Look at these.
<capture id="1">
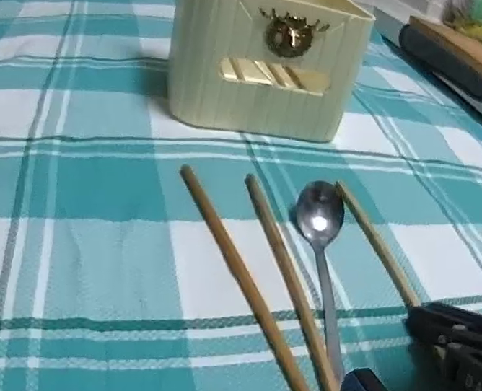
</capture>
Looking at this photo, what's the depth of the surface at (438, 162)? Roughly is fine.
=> It's 0.45 m away.
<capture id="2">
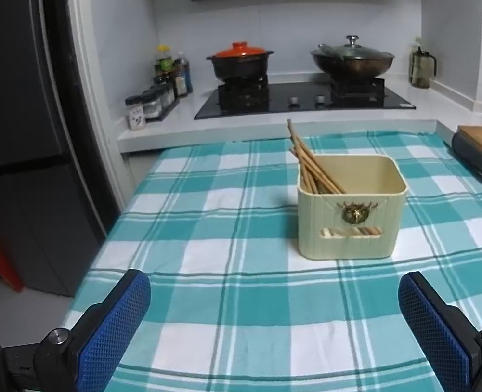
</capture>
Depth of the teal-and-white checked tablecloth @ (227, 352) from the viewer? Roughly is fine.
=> 0.34 m or so.
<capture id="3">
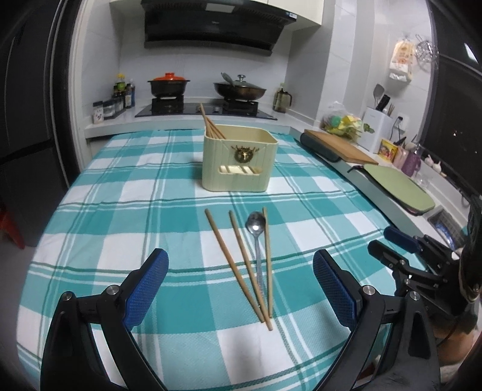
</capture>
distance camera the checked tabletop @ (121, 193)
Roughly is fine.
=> It's about 0.36 m away.
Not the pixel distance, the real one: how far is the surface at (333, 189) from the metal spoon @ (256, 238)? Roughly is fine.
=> Best guess: 0.33 m.
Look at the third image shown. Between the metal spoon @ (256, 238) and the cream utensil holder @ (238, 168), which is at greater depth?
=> the cream utensil holder
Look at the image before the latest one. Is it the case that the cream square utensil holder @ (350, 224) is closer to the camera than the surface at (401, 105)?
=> yes
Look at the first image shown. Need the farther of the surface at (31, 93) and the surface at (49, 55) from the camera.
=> My answer is the surface at (49, 55).
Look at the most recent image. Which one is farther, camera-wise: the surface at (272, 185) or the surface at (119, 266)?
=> My answer is the surface at (272, 185).
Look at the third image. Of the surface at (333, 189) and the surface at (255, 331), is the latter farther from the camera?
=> no
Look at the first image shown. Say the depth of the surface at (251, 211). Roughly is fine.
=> It's about 0.30 m away.
